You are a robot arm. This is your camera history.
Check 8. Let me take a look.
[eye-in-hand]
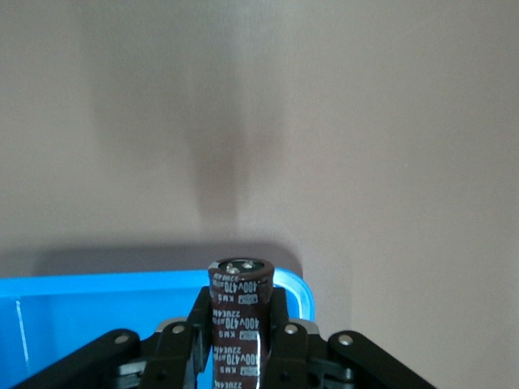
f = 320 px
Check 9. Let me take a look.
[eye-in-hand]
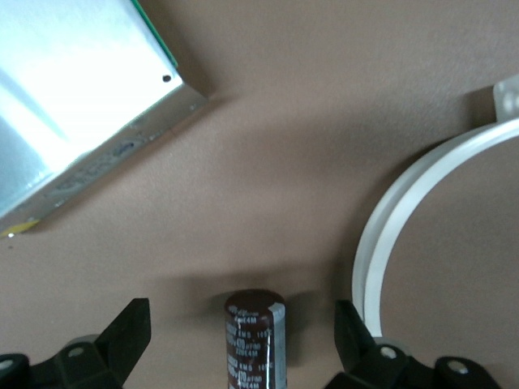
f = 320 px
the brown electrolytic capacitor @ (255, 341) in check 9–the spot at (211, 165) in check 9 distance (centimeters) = 8.8
